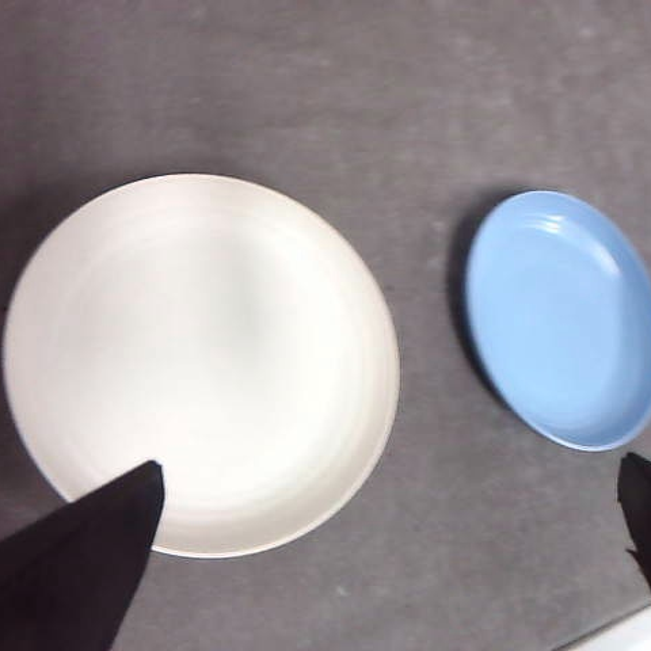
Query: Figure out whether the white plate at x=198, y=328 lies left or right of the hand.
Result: left
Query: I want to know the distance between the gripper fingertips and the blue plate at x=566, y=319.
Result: 391 mm
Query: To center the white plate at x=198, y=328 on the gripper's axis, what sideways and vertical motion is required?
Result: 110 mm left; 51 mm down
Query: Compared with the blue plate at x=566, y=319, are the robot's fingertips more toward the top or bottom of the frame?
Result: bottom
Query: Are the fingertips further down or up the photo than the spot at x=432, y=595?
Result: up
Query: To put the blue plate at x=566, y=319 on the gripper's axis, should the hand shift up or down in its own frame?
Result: down
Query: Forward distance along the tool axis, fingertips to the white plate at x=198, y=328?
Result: 218 mm
